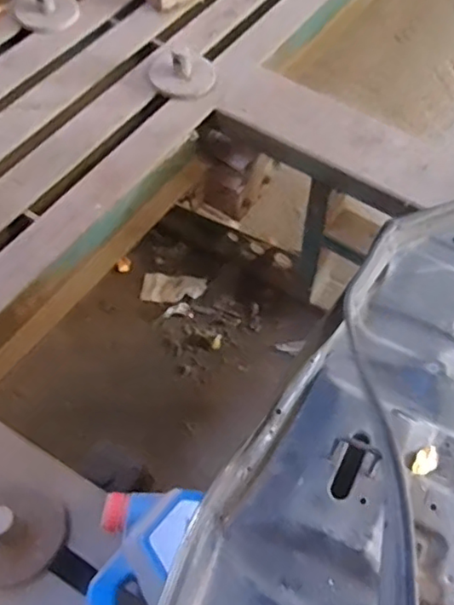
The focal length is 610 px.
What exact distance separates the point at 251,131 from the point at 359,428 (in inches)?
28.95

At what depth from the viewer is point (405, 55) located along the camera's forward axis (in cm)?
226.7

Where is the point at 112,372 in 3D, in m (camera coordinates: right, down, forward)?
(-0.284, 0.181, 1.557)

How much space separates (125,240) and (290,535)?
77.8cm

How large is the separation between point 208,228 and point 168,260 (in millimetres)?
149

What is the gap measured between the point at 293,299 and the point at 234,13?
69.3cm

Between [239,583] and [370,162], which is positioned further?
[370,162]

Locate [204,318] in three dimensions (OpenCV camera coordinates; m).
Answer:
(-0.057, 0.046, 1.642)

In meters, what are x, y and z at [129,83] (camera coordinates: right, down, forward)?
(-0.193, -0.441, 1.304)

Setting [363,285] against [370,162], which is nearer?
[363,285]

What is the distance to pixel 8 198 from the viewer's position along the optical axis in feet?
3.760

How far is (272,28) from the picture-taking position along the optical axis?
141.2cm

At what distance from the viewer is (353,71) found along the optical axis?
2.171m

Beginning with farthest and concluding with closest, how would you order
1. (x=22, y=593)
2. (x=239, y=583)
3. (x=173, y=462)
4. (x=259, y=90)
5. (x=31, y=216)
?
1. (x=173, y=462)
2. (x=259, y=90)
3. (x=31, y=216)
4. (x=22, y=593)
5. (x=239, y=583)

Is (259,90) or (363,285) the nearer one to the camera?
(363,285)

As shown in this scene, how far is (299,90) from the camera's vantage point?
4.260ft

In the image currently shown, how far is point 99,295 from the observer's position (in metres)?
1.661

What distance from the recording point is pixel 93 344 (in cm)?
159.6

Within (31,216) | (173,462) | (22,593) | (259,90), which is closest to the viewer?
(22,593)

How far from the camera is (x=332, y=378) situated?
2.402ft

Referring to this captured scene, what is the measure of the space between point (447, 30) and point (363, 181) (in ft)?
5.220

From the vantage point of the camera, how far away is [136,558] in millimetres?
688

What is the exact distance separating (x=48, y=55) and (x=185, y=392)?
2.635ft
